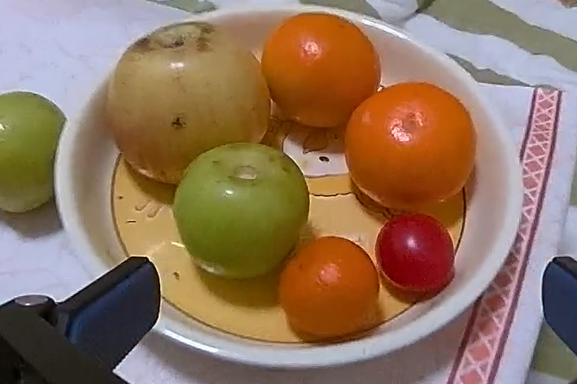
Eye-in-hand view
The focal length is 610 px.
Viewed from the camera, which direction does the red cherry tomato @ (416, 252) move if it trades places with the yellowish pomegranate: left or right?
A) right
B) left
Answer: B
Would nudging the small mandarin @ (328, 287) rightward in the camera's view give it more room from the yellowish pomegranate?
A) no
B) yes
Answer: B
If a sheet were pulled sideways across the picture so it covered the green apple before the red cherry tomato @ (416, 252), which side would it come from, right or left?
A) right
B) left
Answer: B
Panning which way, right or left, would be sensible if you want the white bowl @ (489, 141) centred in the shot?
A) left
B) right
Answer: B
